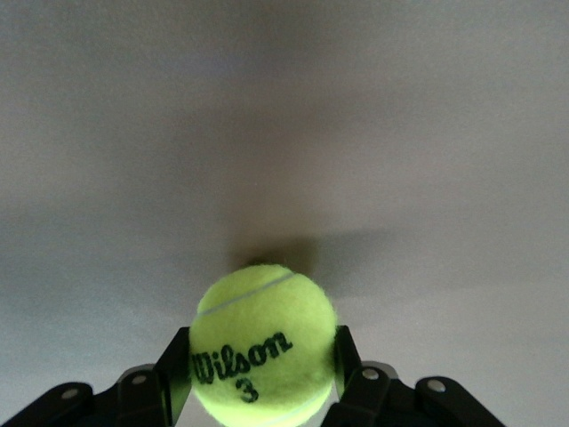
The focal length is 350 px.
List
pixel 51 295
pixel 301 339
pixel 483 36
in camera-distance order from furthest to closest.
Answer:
1. pixel 51 295
2. pixel 301 339
3. pixel 483 36

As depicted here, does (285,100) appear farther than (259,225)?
No

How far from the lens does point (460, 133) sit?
126 millimetres

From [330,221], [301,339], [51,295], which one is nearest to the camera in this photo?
[301,339]

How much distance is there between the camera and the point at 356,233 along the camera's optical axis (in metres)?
0.16

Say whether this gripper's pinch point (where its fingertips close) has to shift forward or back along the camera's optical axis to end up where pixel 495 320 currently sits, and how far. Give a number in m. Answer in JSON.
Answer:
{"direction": "forward", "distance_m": 0.034}

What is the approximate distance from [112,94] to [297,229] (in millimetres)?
88

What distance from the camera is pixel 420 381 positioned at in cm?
10.8

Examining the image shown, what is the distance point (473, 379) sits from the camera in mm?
239

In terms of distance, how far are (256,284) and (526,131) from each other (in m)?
0.12

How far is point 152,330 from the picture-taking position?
0.20 m

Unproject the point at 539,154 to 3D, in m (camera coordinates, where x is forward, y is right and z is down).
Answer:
(0.131, 0.097, -0.023)

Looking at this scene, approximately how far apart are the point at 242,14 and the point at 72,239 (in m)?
0.12

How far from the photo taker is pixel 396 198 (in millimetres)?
144

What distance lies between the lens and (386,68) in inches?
4.40

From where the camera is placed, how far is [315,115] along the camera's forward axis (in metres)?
0.12

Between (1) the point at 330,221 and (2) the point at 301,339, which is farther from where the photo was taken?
(1) the point at 330,221

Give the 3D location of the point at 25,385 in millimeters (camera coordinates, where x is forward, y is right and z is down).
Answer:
(232, -178, 116)

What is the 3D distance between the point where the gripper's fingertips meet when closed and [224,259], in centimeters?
4.3

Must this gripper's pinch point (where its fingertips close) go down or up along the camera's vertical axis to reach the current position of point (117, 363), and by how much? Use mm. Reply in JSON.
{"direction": "down", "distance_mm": 35}

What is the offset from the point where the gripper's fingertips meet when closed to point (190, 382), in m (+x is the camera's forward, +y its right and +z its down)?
(-0.020, -0.029, 0.010)

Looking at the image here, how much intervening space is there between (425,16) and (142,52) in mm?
88

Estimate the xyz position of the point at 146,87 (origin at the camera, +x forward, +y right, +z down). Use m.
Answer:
(0.115, -0.047, -0.043)

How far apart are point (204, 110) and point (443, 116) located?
0.277 ft

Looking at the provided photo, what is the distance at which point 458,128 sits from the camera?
12.5cm

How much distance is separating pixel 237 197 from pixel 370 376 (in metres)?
0.08

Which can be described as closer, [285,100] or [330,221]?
[285,100]
